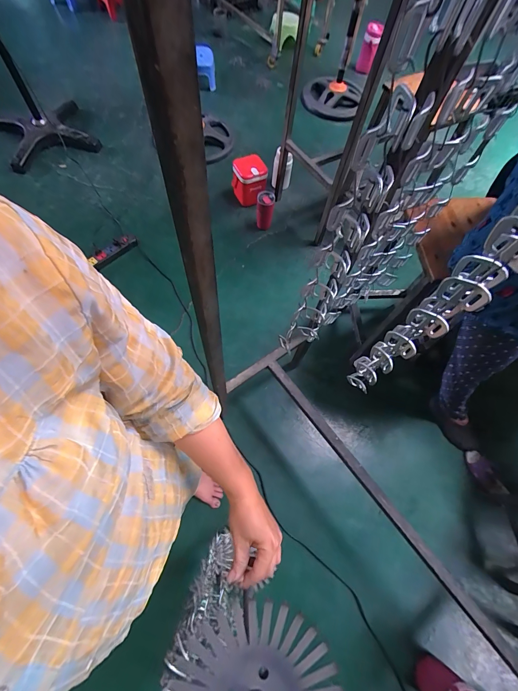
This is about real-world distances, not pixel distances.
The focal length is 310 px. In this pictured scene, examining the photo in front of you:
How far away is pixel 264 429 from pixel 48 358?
1093 mm

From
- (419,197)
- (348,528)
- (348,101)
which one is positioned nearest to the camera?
(419,197)

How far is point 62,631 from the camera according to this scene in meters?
0.21

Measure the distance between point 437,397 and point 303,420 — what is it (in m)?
0.55

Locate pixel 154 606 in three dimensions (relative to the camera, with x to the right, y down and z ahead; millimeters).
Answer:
(-357, 893, 1048)

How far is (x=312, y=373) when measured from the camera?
137.1 centimetres

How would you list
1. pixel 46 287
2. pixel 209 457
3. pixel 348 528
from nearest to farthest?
pixel 46 287
pixel 209 457
pixel 348 528

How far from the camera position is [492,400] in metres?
1.16

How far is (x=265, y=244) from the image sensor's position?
1.58m

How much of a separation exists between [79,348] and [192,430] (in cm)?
19.9

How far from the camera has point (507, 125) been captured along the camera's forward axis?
1851 mm

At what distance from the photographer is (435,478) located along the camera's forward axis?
1194mm

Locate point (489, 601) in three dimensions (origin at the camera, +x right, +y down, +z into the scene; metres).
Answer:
(0.779, 0.866, 1.038)

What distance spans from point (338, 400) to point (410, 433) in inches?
12.17

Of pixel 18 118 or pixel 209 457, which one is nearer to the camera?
pixel 209 457

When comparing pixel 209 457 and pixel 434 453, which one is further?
pixel 434 453

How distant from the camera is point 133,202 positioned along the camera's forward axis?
1.59 meters

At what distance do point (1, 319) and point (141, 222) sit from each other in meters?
1.60

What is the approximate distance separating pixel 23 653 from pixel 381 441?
121.1 centimetres

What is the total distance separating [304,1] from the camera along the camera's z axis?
112.0 centimetres

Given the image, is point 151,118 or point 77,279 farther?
point 151,118

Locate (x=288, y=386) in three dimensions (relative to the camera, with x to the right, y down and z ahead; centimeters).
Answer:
(9.3, 12.8, 95.1)

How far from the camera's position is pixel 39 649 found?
0.20m
